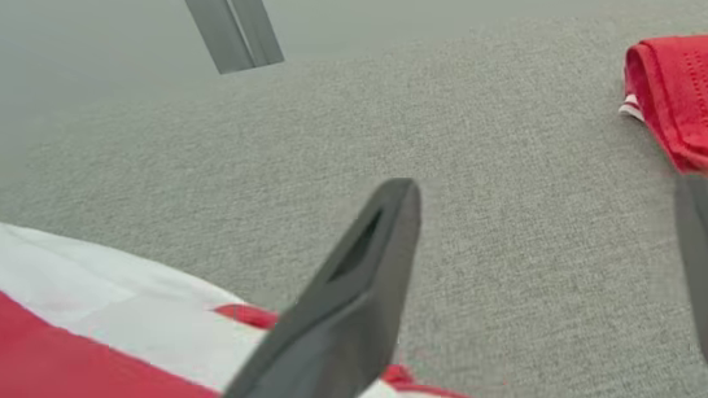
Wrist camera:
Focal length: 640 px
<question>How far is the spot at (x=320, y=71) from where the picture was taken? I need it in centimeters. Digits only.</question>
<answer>42.3</answer>
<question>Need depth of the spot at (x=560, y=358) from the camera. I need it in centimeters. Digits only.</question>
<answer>20.0</answer>
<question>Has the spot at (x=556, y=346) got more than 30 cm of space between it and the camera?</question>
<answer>no</answer>
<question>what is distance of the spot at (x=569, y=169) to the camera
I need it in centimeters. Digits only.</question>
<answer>26.7</answer>
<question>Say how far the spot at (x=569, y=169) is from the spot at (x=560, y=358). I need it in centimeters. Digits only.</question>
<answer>9.6</answer>
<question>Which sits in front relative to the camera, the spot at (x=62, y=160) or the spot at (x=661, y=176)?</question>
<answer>spot at (x=661, y=176)</answer>
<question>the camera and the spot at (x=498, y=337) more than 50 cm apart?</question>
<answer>no</answer>
